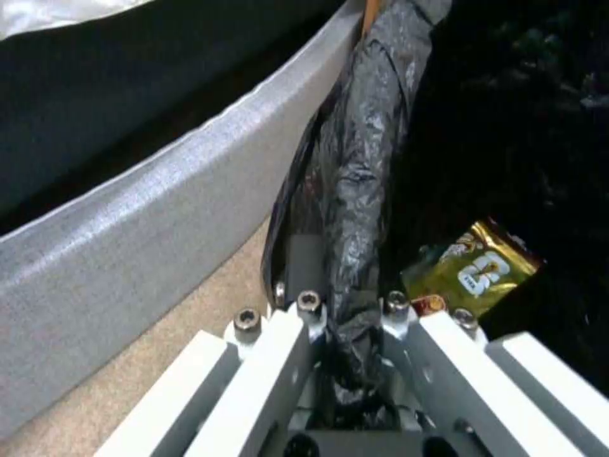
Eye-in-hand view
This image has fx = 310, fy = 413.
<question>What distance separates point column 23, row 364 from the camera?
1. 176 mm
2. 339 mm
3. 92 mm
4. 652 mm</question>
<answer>2</answer>
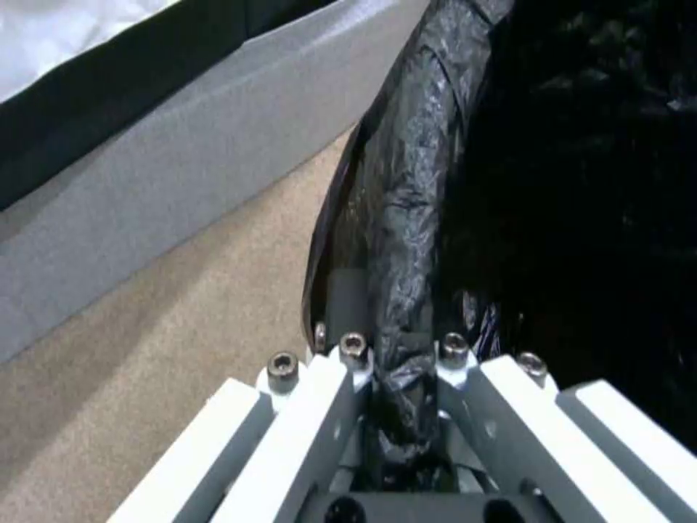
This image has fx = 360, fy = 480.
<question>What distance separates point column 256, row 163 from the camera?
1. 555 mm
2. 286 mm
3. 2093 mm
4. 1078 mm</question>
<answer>1</answer>
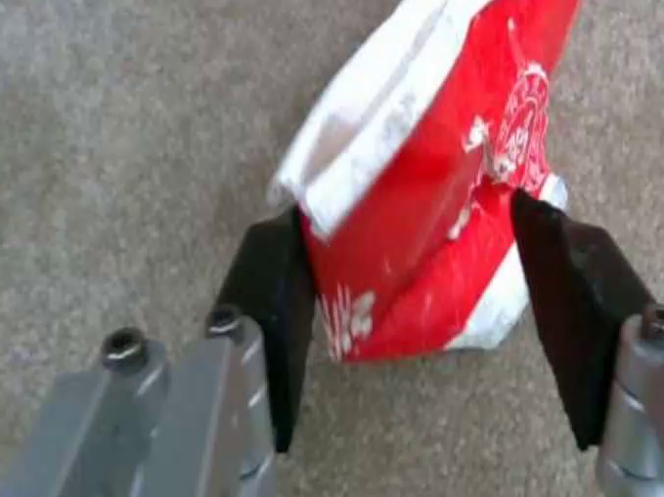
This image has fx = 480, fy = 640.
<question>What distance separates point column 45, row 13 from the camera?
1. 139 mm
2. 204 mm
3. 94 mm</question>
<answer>2</answer>
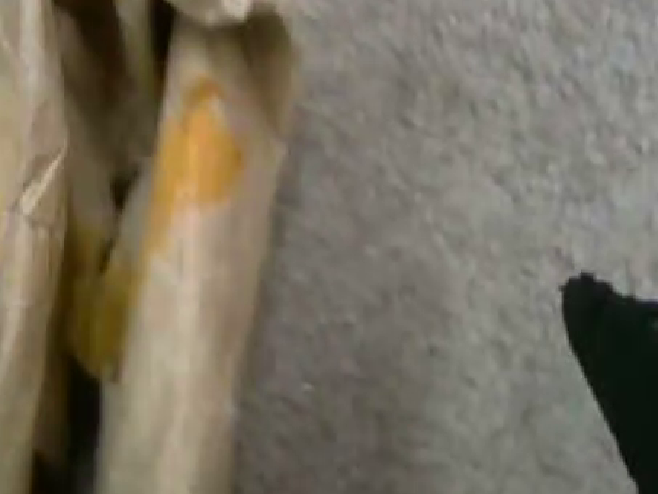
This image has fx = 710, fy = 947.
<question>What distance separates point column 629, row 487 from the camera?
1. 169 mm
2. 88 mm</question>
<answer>1</answer>
